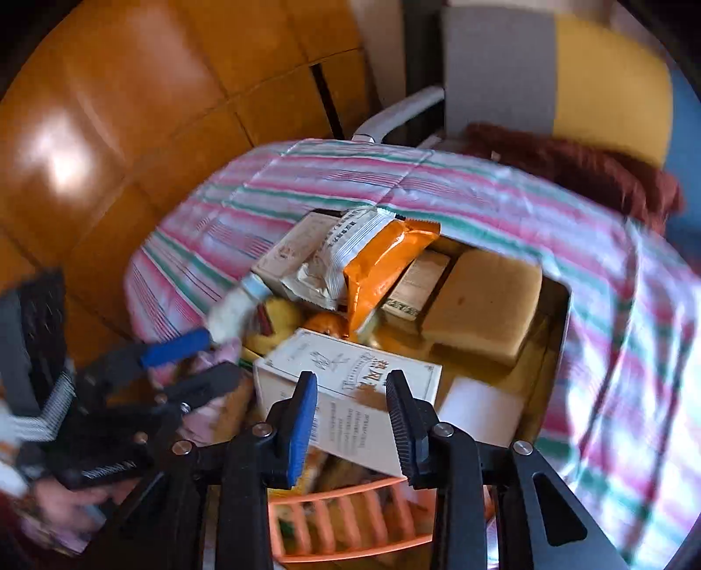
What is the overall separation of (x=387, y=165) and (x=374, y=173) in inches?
1.16

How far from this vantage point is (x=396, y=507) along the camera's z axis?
0.134 meters

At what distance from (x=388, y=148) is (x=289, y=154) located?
0.226 m

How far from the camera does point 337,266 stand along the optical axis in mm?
190

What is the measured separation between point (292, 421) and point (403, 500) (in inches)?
4.39

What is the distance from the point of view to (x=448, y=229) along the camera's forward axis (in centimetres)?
27.5

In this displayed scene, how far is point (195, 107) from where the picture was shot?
1.751 feet

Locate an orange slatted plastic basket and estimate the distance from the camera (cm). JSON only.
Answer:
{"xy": [350, 517], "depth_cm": 13.6}

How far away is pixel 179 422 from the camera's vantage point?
0.102 meters

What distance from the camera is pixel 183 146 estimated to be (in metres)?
0.580

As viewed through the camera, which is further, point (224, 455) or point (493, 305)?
point (493, 305)

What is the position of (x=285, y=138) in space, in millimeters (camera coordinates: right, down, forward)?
(-242, -633, 847)

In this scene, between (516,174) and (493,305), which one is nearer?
(493,305)

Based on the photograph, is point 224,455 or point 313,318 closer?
point 224,455

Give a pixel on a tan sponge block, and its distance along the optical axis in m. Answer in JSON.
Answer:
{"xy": [482, 307], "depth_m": 0.169}

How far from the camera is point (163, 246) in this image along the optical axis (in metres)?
0.465

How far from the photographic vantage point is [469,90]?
0.571 metres

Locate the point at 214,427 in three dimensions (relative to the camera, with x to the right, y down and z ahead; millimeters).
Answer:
(-116, 102, 193)

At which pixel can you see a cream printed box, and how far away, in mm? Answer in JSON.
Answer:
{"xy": [350, 376], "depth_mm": 133}

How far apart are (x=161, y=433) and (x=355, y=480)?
0.129m
